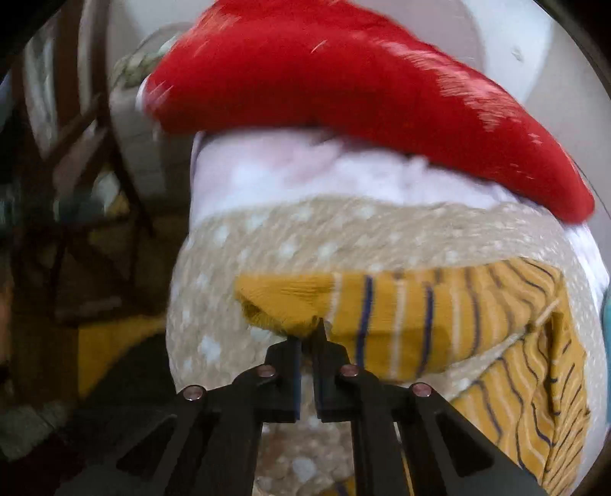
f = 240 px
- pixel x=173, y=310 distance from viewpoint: 13.5 cm
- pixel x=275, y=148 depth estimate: 20.5 cm
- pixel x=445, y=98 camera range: 18.3 cm
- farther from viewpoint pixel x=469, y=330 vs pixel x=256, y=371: pixel x=469, y=330
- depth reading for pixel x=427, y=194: 20.9 cm
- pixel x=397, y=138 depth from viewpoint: 23.7 cm
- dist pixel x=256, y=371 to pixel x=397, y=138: 27.9 cm
